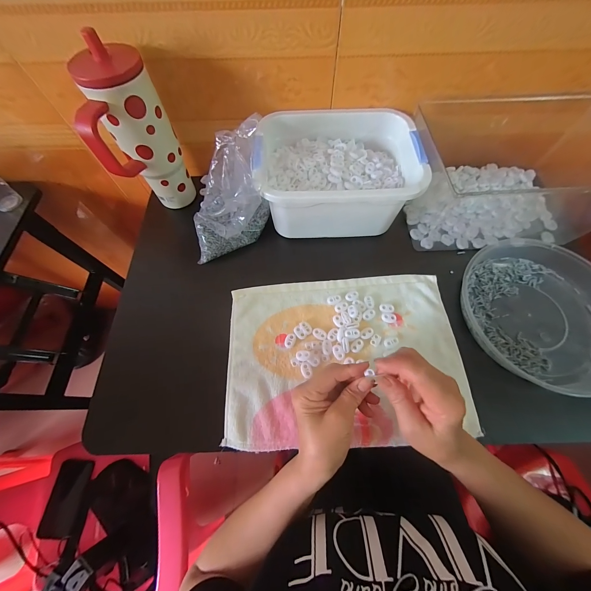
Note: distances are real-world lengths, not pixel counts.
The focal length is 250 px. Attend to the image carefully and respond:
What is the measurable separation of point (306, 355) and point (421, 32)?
0.466 meters

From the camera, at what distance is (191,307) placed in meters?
0.530

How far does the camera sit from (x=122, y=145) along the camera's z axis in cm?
36.8

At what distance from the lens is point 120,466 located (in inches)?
27.59

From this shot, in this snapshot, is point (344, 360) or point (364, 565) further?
point (344, 360)

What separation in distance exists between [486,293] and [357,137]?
345 millimetres

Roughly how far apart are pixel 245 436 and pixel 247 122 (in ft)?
1.407

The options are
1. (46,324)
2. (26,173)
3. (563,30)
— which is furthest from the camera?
(46,324)

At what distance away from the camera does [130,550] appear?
0.640 m

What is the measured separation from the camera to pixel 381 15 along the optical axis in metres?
0.317

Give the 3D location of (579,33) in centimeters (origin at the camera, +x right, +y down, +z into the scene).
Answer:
(38.2, -35.3, 33.5)

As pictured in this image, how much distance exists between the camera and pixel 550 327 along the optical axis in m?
0.386

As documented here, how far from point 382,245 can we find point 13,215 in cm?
73.2

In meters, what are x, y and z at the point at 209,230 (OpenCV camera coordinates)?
(-0.144, -0.110, 0.418)

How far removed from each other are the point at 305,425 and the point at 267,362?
0.123 metres

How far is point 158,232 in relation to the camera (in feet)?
1.607

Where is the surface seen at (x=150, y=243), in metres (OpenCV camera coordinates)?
(-0.276, -0.099, 0.472)

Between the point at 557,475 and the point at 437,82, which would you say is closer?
the point at 437,82

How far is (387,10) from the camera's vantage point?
313mm

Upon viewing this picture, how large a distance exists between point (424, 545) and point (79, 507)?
0.887 meters

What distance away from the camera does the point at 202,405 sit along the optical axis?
1.672ft

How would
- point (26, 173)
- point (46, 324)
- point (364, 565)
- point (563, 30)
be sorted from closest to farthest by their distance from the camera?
point (364, 565) → point (563, 30) → point (26, 173) → point (46, 324)

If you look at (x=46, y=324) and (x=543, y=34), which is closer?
(x=543, y=34)
